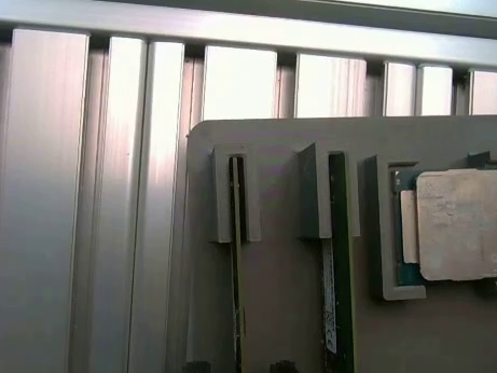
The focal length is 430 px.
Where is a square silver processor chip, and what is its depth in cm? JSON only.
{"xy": [465, 224], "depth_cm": 16.6}
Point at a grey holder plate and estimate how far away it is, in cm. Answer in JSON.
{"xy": [280, 284], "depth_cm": 17.3}
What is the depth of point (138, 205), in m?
0.178
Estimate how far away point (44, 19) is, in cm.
17.8
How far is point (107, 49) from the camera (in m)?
0.183
